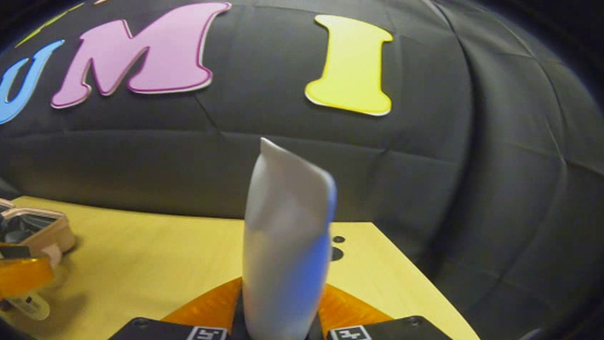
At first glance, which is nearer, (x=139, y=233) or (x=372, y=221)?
(x=139, y=233)

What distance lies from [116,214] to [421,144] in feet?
2.507

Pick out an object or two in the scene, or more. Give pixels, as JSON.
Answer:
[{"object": "upright white squeeze tube", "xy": [284, 254]}]

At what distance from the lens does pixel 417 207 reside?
55.5 centimetres

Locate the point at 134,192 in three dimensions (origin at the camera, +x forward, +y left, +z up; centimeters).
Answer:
(37.0, 36.5, -3.8)

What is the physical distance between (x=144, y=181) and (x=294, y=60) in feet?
1.328

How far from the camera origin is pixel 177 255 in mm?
275

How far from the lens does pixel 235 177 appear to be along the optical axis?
1.355 ft

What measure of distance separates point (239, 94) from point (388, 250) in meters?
0.439

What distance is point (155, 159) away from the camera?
355 millimetres

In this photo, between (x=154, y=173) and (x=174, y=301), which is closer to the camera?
(x=174, y=301)

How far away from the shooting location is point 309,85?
372 millimetres

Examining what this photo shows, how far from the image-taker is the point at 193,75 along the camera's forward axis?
311 millimetres

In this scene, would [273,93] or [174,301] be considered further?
[273,93]

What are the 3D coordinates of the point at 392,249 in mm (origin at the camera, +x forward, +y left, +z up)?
(394, -195, -176)

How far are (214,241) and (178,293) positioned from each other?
6.23 inches

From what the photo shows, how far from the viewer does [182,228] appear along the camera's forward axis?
0.365 m

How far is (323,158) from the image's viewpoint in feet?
1.433
